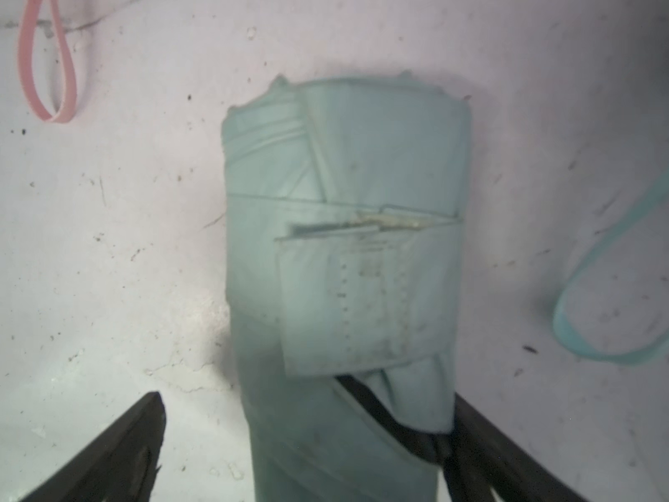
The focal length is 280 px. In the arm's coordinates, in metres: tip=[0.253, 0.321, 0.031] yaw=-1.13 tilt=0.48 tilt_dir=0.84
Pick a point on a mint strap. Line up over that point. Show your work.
Mint strap: at (577, 347)
Going straight down, the gripper lands at: (305, 385)
Error right in the image ≈ 0.090 m
Error up in the image ≈ 0.020 m
Image right, in the arm's axes = (cos(yaw), sin(yaw)) = (cos(-1.13), sin(-1.13)) = (0.427, -0.904)
Image up, in the arm's axes = (-sin(yaw), cos(yaw)) = (0.904, 0.427)
Move = error right × image right + error up × image up = 0.090 × (0.427, -0.904) + 0.020 × (0.904, 0.427) = (0.057, -0.073) m
Goal = tip + move = (0.253, 0.321) + (0.057, -0.073) = (0.310, 0.248) m
Length of the move = √(0.057² + (-0.073)²) = 0.093 m
Lined up to begin with (within 0.02 m)? 0.093 ≥ 0.02, so no
